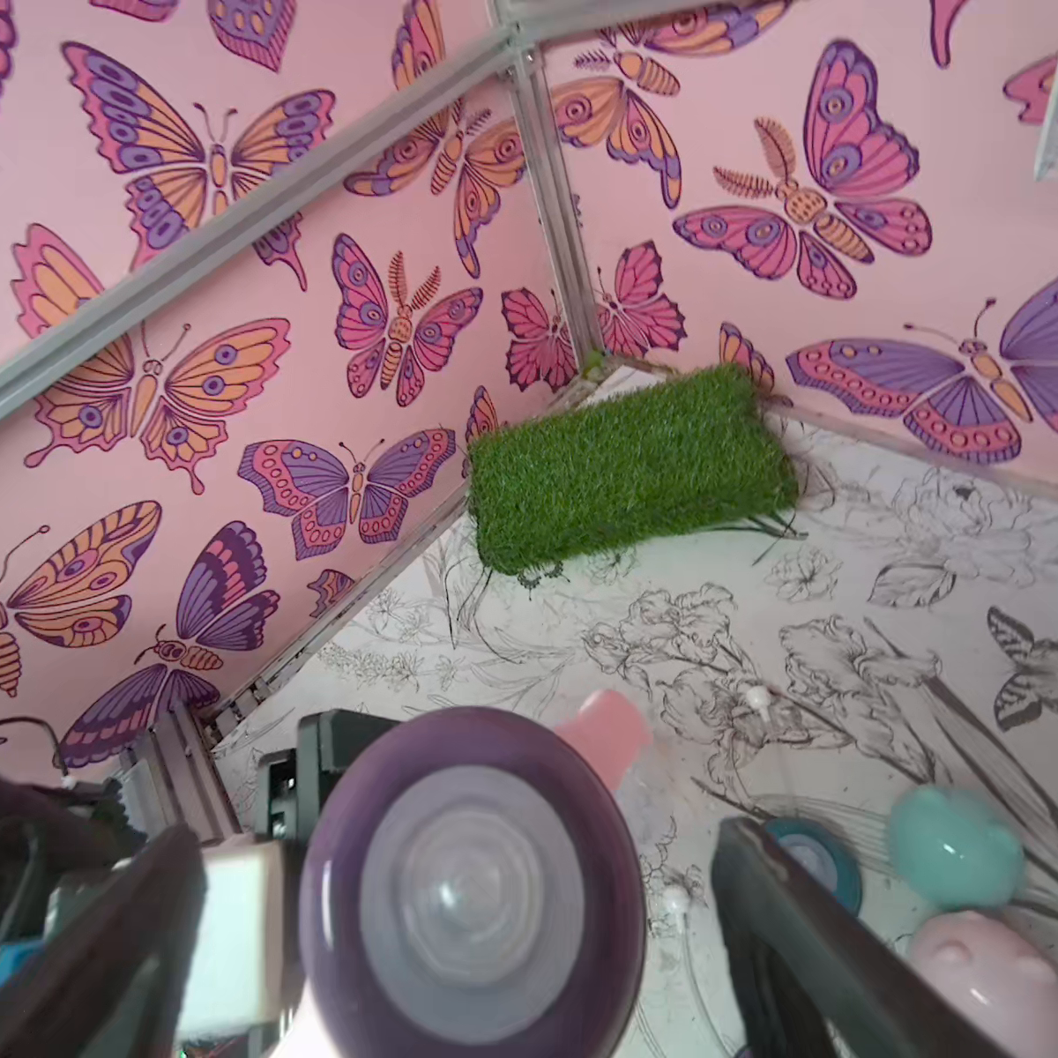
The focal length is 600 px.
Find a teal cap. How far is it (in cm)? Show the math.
Position in the image: (955, 848)
Endpoints: (914, 892), (992, 811)
Size in the image = sqrt((992 - 914)**2 + (892 - 811)**2) = 112 px
Actual size ~ 6.7 cm
Depth = focal length * actual size / size in the image = 600 * 6.7 / 112 = 35.9 cm
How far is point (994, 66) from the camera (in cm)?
40.5
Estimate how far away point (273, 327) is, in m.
0.63
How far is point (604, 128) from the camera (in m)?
0.66
